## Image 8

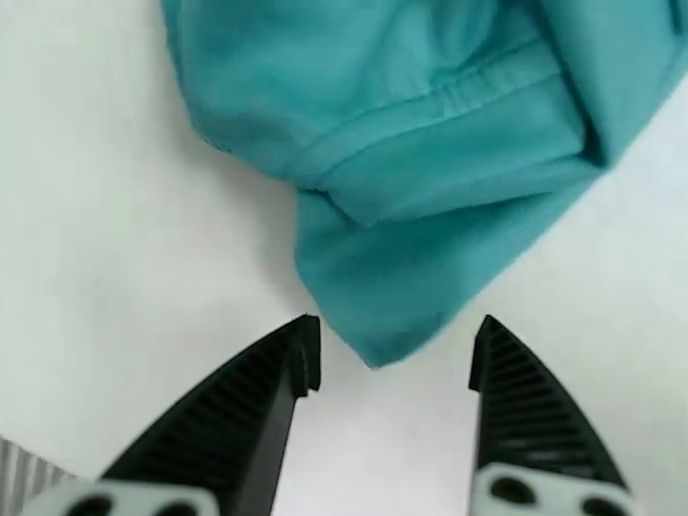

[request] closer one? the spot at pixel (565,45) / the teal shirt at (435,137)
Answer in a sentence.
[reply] That's the spot at pixel (565,45).
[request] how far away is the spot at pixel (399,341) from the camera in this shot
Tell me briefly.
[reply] Somewhere near 14.4 centimeters.
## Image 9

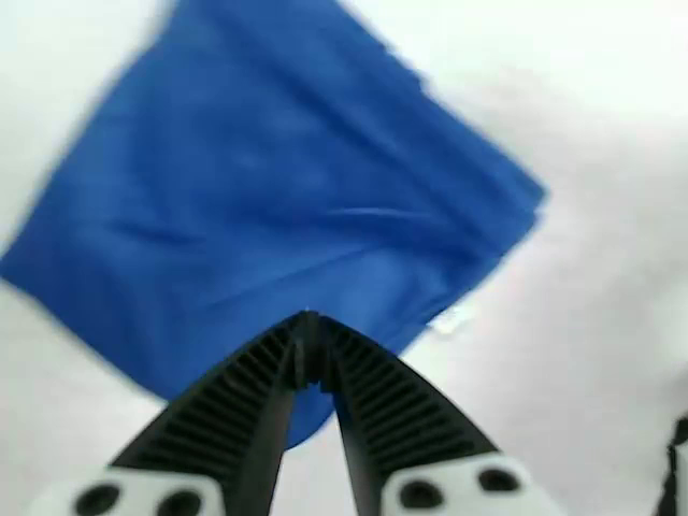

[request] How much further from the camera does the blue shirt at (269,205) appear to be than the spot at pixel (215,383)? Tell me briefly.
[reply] Around 9.7 centimeters deeper.
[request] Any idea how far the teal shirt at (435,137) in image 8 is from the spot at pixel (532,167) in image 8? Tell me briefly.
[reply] Somewhere around 2.1 centimeters.
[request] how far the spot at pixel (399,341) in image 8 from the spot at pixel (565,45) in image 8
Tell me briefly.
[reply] roughly 8.5 centimeters
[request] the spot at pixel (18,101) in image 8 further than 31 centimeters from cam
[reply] No
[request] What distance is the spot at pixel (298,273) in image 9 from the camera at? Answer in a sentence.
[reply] The spot at pixel (298,273) in image 9 sits about 20.8 centimeters away.
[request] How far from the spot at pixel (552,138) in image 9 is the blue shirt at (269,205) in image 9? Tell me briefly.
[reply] Straight line: 11.3 centimeters.
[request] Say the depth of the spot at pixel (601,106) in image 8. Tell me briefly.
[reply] Roughly 9.5 centimeters.
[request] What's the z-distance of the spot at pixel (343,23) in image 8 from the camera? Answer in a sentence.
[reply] The camera is 11.1 centimeters from the spot at pixel (343,23) in image 8.
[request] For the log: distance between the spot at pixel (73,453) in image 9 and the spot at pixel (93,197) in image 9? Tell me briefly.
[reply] Roughly 13.4 centimeters in a straight line.
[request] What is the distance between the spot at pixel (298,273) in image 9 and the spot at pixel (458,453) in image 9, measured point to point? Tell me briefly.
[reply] About 13.4 centimeters, straight-line.
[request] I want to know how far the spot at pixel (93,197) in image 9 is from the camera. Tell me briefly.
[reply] 19.8 centimeters or so.
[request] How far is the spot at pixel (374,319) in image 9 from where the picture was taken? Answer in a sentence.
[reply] It's roughly 21.1 centimeters from the lens.
